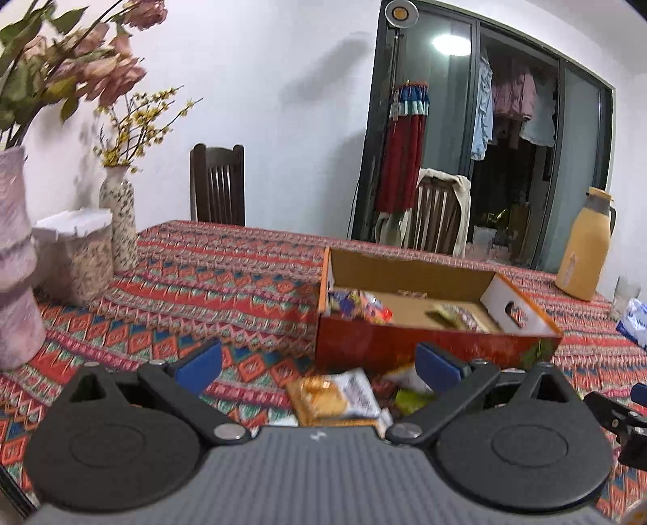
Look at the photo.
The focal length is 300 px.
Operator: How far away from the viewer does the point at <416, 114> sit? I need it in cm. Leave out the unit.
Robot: 141.5
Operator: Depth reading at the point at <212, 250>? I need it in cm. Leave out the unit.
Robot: 62.8
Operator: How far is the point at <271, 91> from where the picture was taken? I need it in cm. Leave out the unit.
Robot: 151.6
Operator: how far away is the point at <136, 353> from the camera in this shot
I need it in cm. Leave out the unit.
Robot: 29.1
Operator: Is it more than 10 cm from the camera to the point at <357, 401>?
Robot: Yep
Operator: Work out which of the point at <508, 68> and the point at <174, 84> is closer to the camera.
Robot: point at <174, 84>
